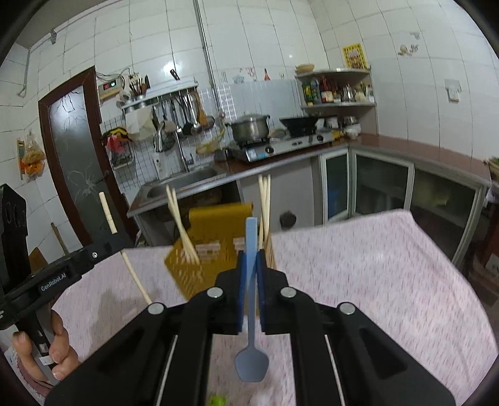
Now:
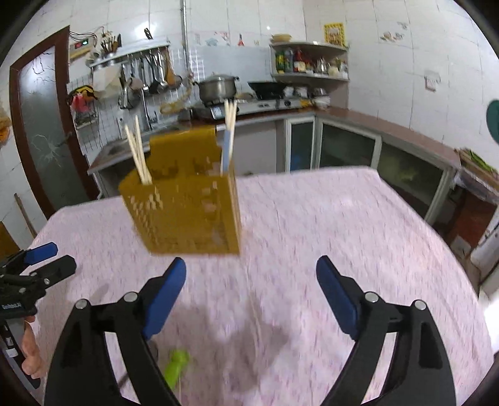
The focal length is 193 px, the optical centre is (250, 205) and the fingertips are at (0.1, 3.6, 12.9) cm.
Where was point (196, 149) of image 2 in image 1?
[235, 225]
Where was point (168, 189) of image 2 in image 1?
[210, 268]
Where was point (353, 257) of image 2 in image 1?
[380, 316]
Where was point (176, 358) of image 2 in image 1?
[215, 401]
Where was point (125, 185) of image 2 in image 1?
[172, 260]
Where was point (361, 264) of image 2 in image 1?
[386, 323]
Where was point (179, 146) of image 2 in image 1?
[219, 221]
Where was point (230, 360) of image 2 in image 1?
[260, 404]
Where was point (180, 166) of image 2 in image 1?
[221, 239]
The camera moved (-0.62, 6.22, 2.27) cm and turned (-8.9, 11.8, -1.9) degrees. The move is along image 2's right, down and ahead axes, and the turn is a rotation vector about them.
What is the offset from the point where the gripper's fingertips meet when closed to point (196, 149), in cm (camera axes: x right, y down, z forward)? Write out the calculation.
Match in image 1: (235, 225)
Lens distortion: small
With the camera's turn undone = (235, 225) rotated by (8.9, -11.8, 1.9) degrees = (194, 194)
Parallax in y = 194 − 149 = 45 px
Pixels from centre = 194 − 205 = -11 px
Depth = (focal length × move down − pixels from centre × move ahead) ÷ parallax = (193 × 6.22 − (-11) × 2.27) ÷ 45 = (1200.46 − (-24.97)) ÷ 45 = 1225.43 ÷ 45 = 27.2 cm
Right of the camera ≈ -8.0 cm
Down from the camera ≈ -8.3 cm
Offset = (right, down, depth) − fingertips = (-8.0, -8.3, 27.2) − (0.1, 3.6, 12.9) = (-8.1, -11.9, 14.3) cm
Between the fingers? no
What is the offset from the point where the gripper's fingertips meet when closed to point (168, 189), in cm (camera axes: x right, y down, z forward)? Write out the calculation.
Match in image 1: (210, 268)
Lens distortion: too large to triangulate
Estimated depth ≈ 21.2 cm
Right of the camera ≈ -9.6 cm
Down from the camera ≈ -1.9 cm
Offset = (right, down, depth) − fingertips = (-9.6, -1.9, 21.2) − (0.1, 3.6, 12.9) = (-9.7, -5.5, 8.3) cm
Between the fingers? no
